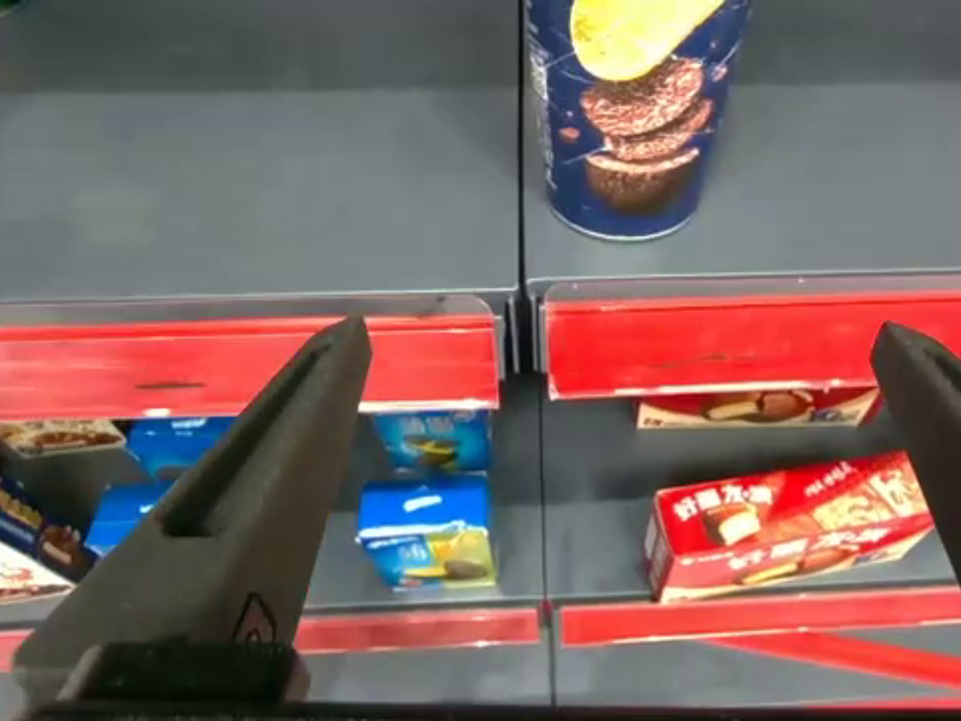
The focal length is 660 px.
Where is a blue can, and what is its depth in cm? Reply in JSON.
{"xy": [633, 59], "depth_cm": 20.3}
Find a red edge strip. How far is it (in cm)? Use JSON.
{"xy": [483, 627], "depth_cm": 56.8}
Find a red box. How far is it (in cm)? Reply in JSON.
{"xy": [749, 531], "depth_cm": 49.5}
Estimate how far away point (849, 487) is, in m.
0.513
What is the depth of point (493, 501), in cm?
62.7
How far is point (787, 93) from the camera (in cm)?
32.3
